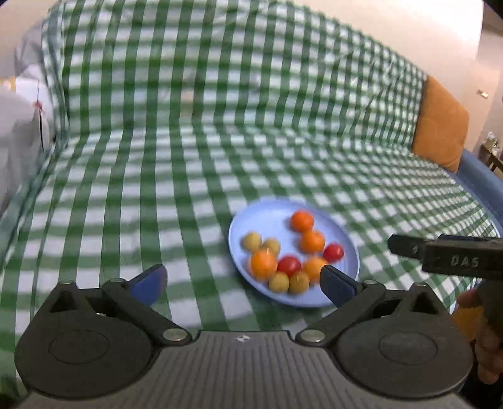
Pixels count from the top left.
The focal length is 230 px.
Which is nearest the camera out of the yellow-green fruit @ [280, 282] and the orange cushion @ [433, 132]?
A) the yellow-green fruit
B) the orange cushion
A
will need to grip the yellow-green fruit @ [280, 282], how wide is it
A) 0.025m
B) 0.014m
A
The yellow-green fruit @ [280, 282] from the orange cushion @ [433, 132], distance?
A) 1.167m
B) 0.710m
A
